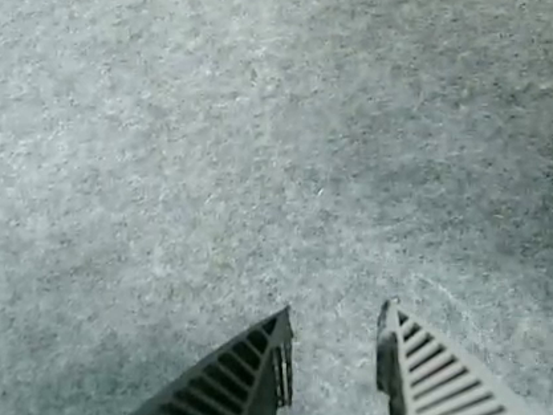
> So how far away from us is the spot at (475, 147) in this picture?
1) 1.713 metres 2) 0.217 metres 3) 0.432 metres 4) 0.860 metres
2)
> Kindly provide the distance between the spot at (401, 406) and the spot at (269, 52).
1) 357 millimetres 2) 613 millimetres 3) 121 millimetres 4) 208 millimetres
4)
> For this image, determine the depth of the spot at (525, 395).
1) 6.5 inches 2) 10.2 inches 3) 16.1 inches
1)
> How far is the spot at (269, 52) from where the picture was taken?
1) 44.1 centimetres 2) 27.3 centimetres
2)
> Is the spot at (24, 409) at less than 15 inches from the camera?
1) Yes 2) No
1)
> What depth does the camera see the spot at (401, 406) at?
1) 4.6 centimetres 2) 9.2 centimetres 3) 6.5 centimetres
2)
